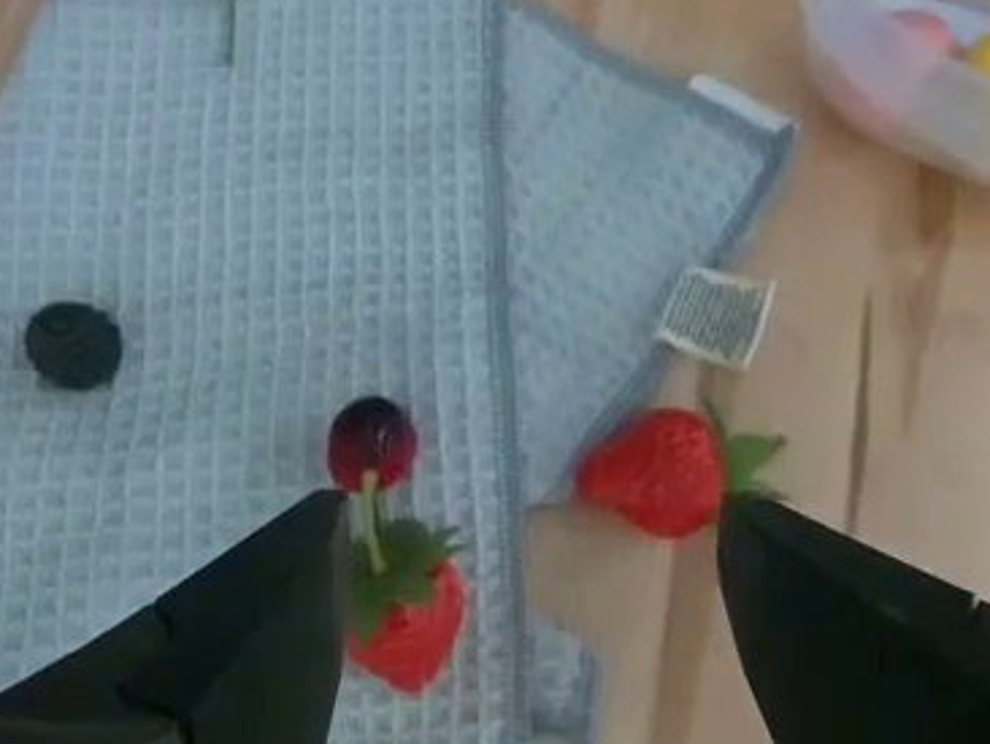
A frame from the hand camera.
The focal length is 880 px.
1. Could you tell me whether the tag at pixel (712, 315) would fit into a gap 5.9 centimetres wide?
yes
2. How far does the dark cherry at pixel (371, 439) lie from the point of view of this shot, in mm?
207 millimetres
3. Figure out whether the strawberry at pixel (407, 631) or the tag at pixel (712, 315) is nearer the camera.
the strawberry
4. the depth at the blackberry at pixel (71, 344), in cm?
21.7 centimetres
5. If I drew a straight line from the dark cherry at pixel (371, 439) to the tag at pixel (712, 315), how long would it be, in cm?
9.7 centimetres
